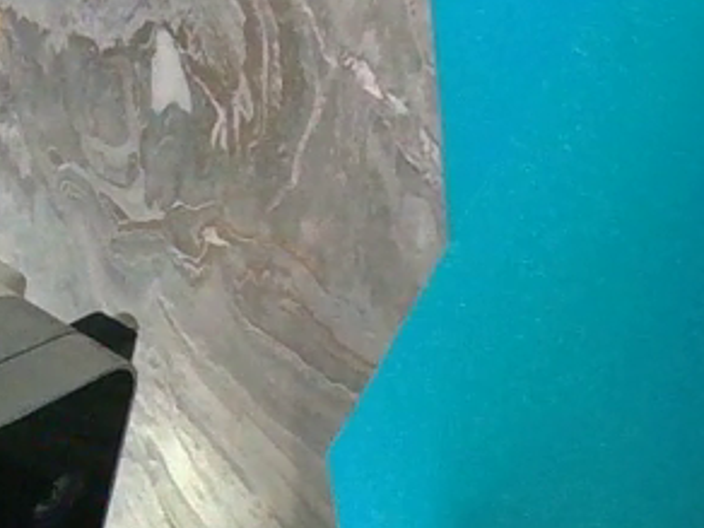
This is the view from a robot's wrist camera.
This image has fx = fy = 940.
the spot at (673, 114) range from camera: 3.0 inches
the spot at (447, 476) depth (from camera): 3.9 inches
line length the spot at (673, 114) to the spot at (3, 116): 11.6 inches
range to the spot at (685, 160): 3.0 inches
farther object (the spot at (3, 116) | the spot at (464, 440)): the spot at (3, 116)
the spot at (266, 370) camera depth: 7.1 inches
